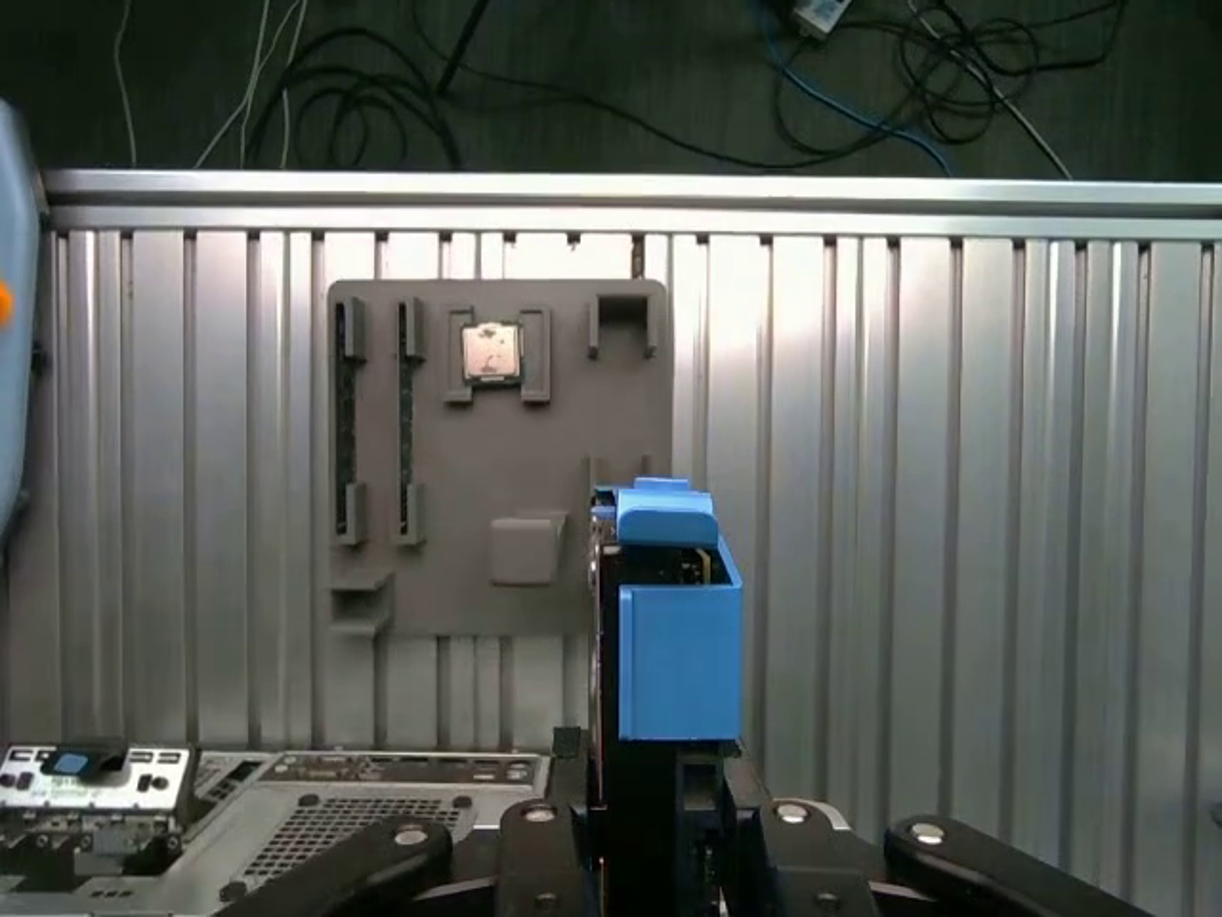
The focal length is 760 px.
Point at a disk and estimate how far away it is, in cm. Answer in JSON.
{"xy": [673, 633], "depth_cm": 12.1}
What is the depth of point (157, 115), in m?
1.312
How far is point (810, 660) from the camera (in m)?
0.474
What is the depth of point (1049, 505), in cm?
47.4
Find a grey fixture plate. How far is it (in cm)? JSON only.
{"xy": [461, 518], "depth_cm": 46.4}
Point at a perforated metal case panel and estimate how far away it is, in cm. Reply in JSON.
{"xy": [289, 791], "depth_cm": 41.1}
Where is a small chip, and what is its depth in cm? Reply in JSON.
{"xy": [493, 352], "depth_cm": 45.0}
